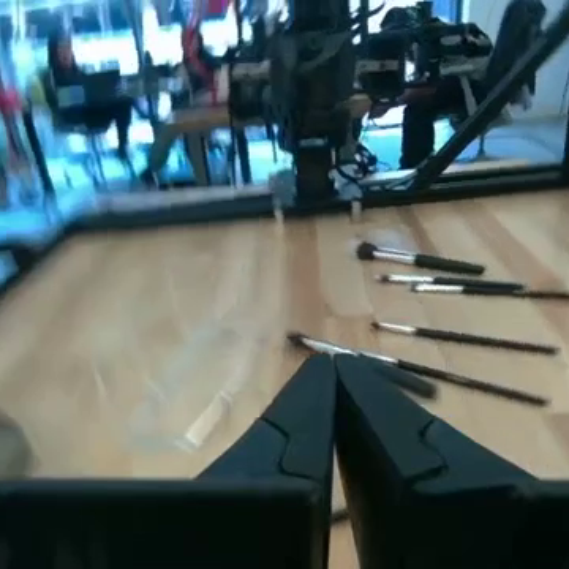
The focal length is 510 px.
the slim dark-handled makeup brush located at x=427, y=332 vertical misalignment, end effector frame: down 4.6 inches
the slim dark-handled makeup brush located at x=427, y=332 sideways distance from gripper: right 4.0 inches
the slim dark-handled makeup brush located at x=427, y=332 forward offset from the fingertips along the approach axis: 11.0 inches
